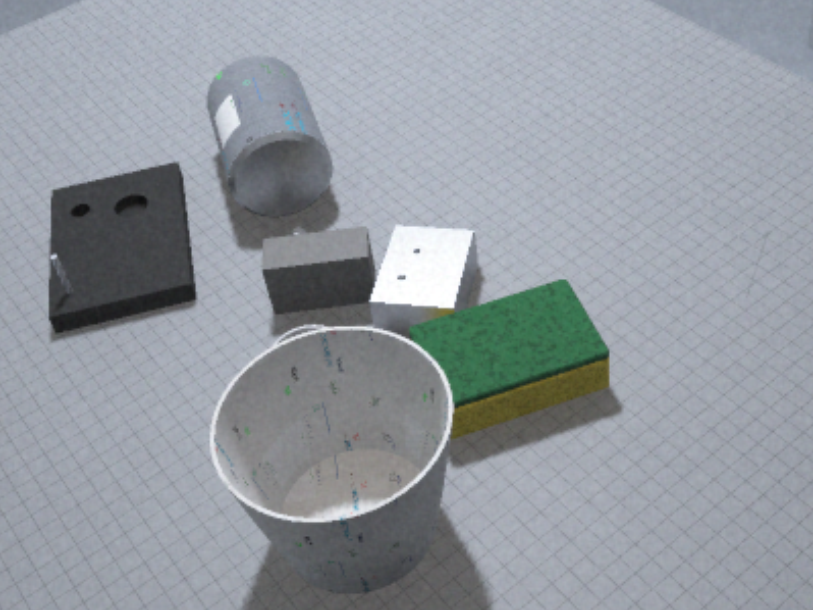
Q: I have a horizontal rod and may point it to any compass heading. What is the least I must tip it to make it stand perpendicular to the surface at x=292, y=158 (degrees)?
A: 0
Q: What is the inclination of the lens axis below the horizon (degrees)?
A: 45
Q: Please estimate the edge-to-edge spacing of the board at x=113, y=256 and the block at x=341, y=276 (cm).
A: 5.4
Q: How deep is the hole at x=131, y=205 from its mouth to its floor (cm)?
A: 0.9
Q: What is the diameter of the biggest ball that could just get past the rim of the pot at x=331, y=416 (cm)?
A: 11.8
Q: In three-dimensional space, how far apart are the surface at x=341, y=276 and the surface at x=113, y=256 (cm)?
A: 17.2
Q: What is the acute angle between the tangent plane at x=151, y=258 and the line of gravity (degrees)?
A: 90
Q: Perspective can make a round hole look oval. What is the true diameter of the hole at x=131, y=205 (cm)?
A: 2.5
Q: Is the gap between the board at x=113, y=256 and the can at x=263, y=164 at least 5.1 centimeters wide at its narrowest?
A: no
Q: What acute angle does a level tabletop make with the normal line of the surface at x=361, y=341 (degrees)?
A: 10
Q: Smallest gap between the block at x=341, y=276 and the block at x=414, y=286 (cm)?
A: 0.6
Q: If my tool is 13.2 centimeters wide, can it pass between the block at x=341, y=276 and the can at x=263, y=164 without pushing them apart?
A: no
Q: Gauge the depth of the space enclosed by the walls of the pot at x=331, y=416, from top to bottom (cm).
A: 8.4
